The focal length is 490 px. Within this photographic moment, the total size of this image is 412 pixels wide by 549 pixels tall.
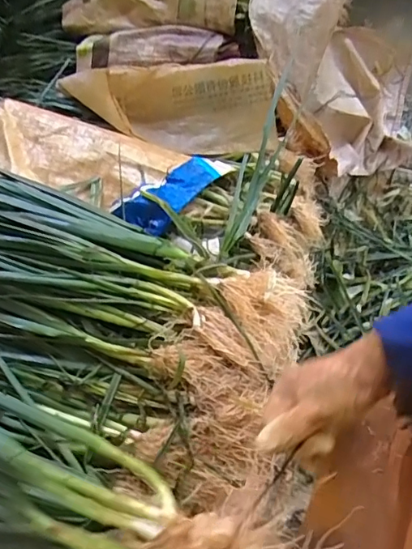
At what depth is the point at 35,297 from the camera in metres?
0.703

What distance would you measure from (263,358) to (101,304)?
0.810 ft

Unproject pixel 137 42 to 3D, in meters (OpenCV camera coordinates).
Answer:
(-0.163, -0.553, 1.160)

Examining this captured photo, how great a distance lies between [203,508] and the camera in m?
0.644

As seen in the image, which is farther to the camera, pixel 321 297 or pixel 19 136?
pixel 321 297

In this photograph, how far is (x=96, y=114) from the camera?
3.537 feet

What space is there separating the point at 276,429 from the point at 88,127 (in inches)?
28.97

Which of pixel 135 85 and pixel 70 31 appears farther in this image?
pixel 70 31

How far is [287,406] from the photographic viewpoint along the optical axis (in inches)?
15.92

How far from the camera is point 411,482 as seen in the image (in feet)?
1.540

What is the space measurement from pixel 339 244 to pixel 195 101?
0.545 m

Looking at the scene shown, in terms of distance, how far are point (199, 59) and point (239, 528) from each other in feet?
3.490

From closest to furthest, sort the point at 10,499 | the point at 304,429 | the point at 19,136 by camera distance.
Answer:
1. the point at 304,429
2. the point at 10,499
3. the point at 19,136

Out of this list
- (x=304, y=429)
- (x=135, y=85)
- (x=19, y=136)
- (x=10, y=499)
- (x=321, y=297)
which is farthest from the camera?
(x=321, y=297)

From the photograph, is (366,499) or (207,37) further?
(207,37)

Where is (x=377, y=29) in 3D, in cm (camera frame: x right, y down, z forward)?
(52.5, -75.2, 150.3)

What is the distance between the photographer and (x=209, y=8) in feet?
3.767

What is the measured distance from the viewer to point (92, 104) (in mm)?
1037

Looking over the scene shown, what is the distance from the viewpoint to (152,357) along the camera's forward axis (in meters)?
0.677

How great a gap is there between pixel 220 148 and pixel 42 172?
1.165 ft

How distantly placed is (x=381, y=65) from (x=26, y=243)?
4.112ft

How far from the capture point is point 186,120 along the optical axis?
1026 mm

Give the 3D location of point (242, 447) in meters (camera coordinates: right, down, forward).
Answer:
(0.050, 0.233, 0.668)
